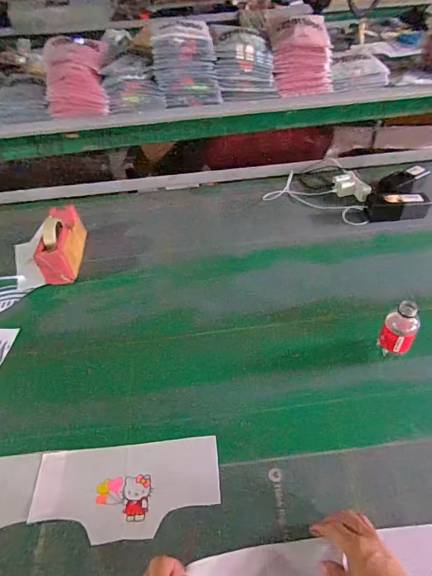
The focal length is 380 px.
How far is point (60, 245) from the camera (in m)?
0.907
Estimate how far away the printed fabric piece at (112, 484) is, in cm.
59.5
